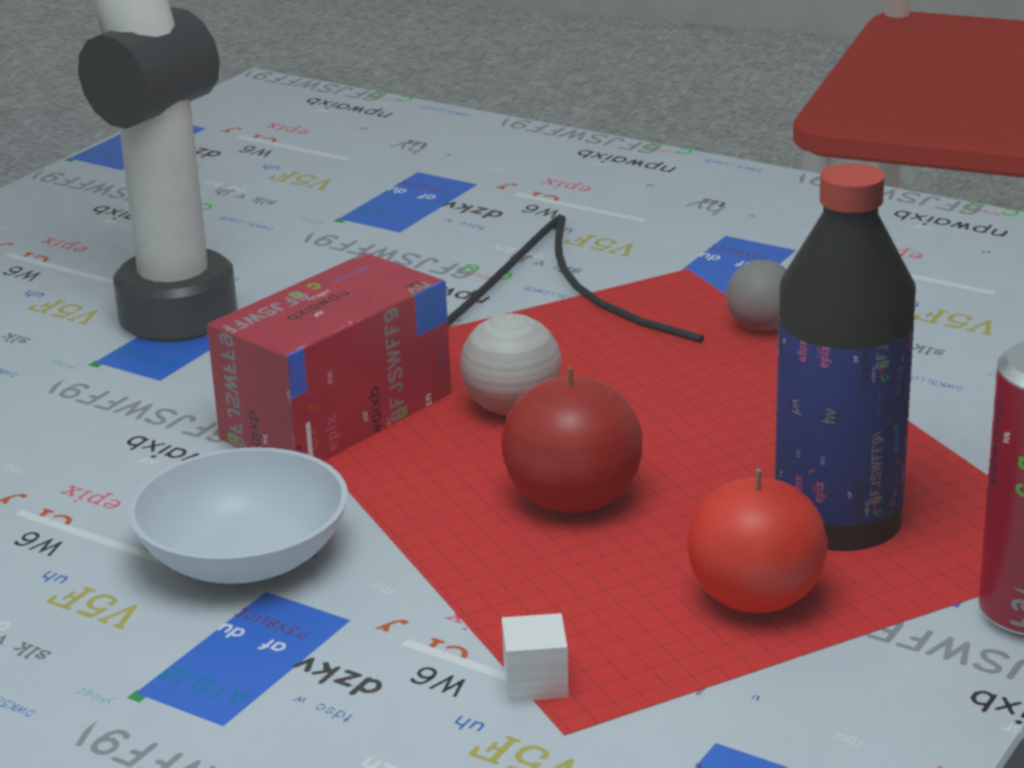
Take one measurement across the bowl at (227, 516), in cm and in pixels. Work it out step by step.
Real size ≈ 10.5 cm
Edge pixels: (134, 528), (345, 502)
Apparent size = √((345 − 134)² + (528 − 502)²) = 213 px
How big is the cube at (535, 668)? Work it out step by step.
Real size ≈ 3.7 cm
Edge pixels: (532, 616), (538, 698)
Apparent size = √((538 − 532)² + (698 − 616)²) = 82 px
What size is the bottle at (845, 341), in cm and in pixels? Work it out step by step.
Real size ≈ 19.4 cm
Edge pixels: (839, 550), (851, 163)
Apparent size = √((851 − 839)² + (550 − 163)²) = 387 px
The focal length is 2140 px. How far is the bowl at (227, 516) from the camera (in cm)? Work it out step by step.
Depth = focal length × real size ÷ apparent size = 2140 × 10.5 ÷ 213 = 105.5 cm
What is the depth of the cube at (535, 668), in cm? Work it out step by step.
Depth = focal length × real size ÷ apparent size = 2140 × 3.7 ÷ 82 = 96.6 cm
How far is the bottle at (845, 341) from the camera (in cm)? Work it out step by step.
Depth = focal length × real size ÷ apparent size = 2140 × 19.4 ÷ 387 = 107.3 cm
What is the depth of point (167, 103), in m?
1.241
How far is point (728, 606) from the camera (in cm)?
101.1
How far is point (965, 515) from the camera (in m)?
1.090
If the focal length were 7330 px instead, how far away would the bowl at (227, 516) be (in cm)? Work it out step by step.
Depth = focal length × real size ÷ apparent size = 7330 × 10.5 ÷ 213 = 361.3 cm
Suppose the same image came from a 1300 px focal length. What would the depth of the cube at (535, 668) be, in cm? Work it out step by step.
Depth = focal length × real size ÷ apparent size = 1300 × 3.7 ÷ 82 = 58.7 cm
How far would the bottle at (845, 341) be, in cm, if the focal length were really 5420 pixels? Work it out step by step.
Depth = focal length × real size ÷ apparent size = 5420 × 19.4 ÷ 387 = 271.7 cm
